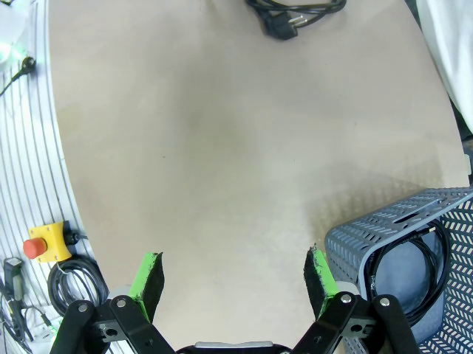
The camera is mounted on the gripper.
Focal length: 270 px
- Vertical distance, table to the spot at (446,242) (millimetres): 22
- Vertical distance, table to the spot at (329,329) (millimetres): 257
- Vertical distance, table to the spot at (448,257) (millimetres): 25
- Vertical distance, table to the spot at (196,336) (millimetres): 0
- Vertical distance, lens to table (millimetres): 328
